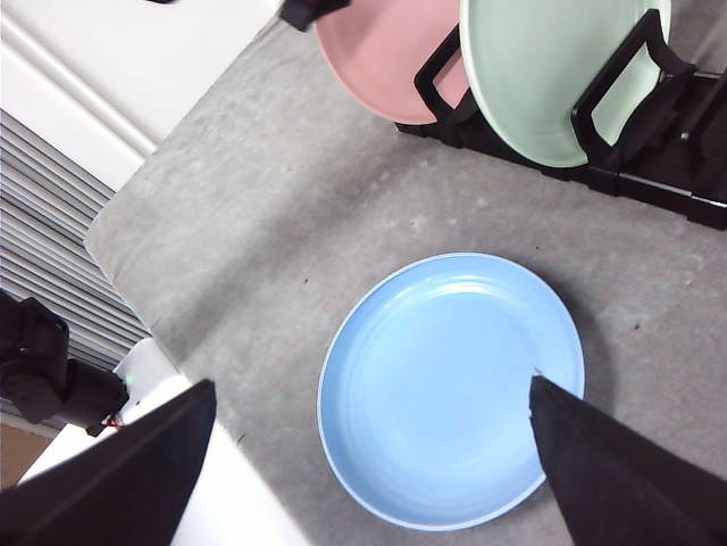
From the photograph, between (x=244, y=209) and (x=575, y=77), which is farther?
(x=244, y=209)

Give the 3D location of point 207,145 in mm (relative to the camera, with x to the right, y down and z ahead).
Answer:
(-245, -188, 763)

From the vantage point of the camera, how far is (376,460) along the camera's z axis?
36.6cm

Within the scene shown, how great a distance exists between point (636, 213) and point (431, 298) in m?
0.164

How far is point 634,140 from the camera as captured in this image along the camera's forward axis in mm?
383

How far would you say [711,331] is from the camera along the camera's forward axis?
1.030 ft

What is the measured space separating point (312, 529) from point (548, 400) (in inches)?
12.69

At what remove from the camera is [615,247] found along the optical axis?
1.218 feet

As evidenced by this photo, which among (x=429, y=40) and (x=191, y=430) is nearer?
(x=191, y=430)

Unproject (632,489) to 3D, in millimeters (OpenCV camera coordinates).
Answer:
(41, 35, 82)

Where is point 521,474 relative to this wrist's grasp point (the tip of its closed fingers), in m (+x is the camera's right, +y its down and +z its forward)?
(0.089, 0.094, 0.189)

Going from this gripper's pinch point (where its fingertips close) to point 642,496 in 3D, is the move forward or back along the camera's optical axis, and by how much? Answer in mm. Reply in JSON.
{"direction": "back", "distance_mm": 44}

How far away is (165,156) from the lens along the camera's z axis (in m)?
0.812

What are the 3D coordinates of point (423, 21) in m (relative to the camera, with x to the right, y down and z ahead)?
(0.049, -0.244, 0.500)

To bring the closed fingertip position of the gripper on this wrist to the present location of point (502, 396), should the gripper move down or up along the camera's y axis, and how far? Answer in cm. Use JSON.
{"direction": "down", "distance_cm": 5.5}

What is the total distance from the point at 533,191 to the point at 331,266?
201 mm

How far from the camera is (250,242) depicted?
590mm

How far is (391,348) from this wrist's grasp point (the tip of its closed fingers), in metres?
0.288

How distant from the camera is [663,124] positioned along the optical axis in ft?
1.258

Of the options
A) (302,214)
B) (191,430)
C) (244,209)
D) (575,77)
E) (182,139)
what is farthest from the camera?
(182,139)

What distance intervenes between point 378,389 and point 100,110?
1.322m

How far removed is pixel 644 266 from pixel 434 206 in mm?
188

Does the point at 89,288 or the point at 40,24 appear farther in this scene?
the point at 89,288

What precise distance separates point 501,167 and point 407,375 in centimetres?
20.7

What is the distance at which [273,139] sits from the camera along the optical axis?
67.8cm

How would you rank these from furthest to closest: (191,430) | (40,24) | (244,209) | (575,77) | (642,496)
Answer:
(40,24) → (244,209) → (575,77) → (191,430) → (642,496)

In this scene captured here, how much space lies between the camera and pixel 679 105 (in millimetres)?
385
